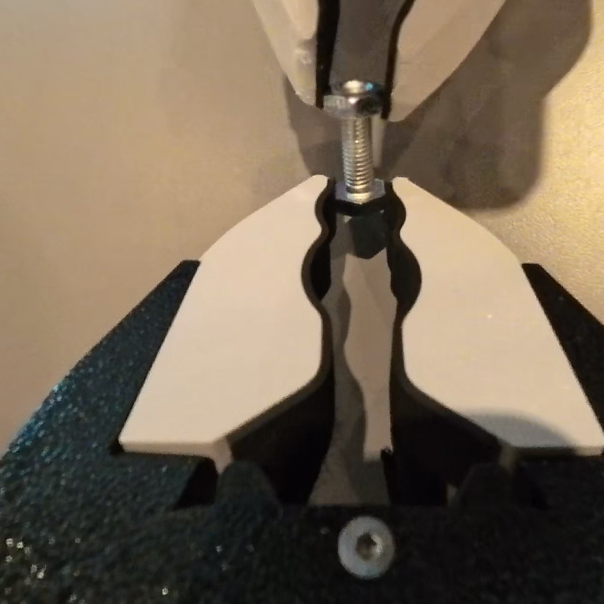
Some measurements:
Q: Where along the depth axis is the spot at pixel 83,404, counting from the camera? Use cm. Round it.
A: 8
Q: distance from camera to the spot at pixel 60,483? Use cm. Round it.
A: 7
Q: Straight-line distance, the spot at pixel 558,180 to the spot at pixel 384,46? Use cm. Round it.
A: 7
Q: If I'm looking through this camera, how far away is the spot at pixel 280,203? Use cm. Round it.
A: 11
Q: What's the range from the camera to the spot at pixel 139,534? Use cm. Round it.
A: 6
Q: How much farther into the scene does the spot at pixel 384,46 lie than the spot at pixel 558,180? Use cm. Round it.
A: 2
